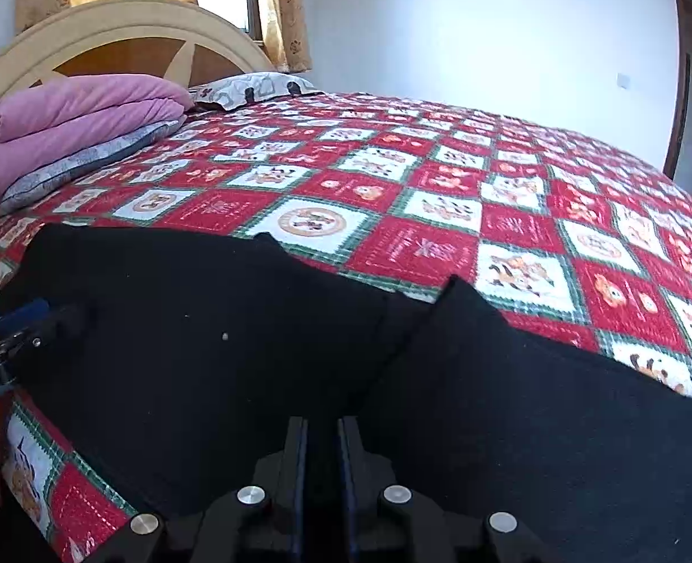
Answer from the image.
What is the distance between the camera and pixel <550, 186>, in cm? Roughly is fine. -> 43 cm.
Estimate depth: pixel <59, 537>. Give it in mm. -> 96 mm.
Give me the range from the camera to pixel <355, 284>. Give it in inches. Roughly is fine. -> 8 in.
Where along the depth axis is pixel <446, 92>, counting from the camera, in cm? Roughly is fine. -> 202 cm.
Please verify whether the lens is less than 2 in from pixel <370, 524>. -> Nope.
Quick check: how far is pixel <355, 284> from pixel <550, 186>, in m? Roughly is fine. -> 0.40 m.
